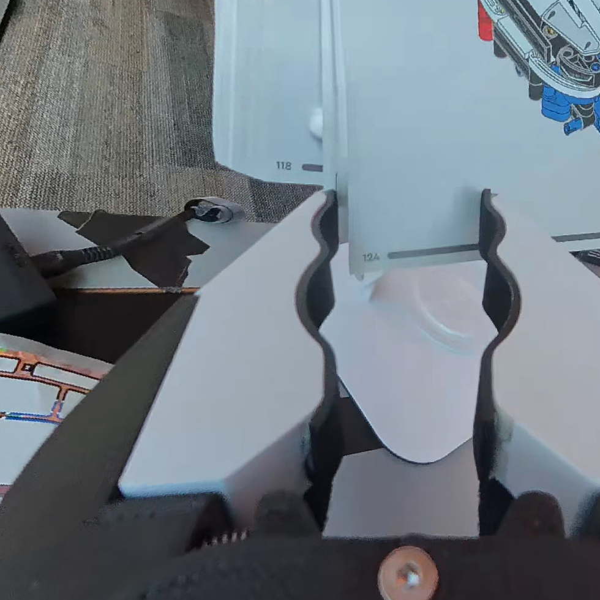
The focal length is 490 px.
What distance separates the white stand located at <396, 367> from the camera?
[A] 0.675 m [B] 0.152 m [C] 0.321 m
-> [C]
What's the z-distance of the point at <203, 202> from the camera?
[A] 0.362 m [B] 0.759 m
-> [A]
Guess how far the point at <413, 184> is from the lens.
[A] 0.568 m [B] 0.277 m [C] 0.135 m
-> [C]
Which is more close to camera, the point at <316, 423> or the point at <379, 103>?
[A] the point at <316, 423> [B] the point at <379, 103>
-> [A]
